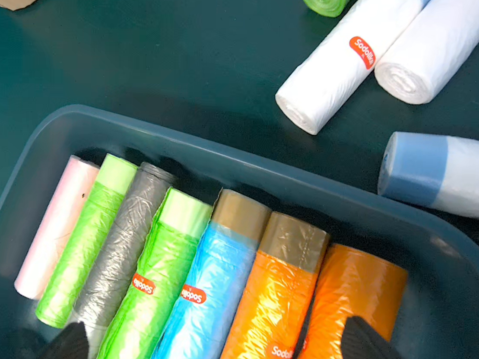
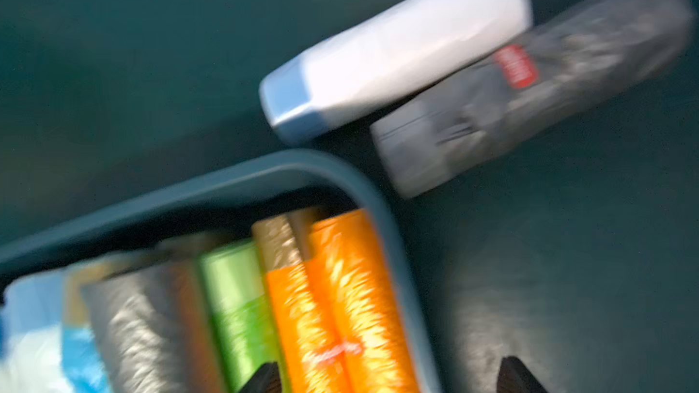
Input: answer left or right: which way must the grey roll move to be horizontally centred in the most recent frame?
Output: Left
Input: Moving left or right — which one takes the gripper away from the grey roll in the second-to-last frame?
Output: Right
